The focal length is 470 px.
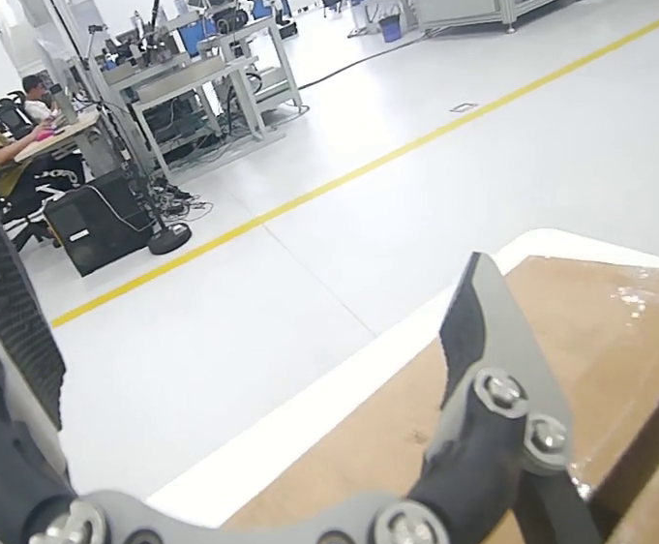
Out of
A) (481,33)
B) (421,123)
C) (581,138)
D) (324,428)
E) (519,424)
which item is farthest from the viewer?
(481,33)

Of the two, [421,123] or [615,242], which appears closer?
[615,242]

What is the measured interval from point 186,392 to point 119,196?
138.6 centimetres

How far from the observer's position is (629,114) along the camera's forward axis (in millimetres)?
2209

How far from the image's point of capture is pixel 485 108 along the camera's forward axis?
2744 mm

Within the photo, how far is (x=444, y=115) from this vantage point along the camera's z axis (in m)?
2.87

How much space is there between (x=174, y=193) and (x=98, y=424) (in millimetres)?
1945

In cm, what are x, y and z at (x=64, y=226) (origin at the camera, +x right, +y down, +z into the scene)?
(-145.5, -23.9, 234.8)

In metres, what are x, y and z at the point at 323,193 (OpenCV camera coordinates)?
(-0.032, -0.422, 2.484)

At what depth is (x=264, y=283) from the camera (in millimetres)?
1931

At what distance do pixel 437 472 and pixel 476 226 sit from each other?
6.090ft

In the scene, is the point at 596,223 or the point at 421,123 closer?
the point at 596,223

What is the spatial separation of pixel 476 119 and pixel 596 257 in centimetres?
232.6

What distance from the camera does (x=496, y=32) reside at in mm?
4055

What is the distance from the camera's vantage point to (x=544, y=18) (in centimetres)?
392.0

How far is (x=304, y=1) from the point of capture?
20.511 ft

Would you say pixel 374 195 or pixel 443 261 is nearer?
pixel 443 261

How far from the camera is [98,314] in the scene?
82.35 inches

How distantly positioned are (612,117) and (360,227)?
126.7 centimetres

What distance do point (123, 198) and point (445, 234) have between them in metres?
1.70

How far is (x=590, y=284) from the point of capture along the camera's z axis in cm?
29.1

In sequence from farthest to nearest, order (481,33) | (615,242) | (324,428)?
(481,33)
(615,242)
(324,428)

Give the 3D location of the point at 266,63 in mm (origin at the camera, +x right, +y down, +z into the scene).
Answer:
(-615, -2099, 4477)
